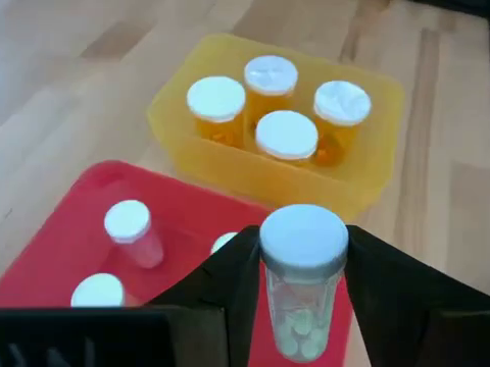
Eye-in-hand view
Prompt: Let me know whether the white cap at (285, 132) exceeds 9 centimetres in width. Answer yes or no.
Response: no

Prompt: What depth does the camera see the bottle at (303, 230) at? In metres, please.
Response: 0.101 metres

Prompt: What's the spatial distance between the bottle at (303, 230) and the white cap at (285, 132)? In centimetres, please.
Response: 15.1 centimetres

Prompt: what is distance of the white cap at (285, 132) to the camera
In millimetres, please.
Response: 243 millimetres

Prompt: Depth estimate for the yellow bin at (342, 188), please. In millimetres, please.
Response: 228 millimetres

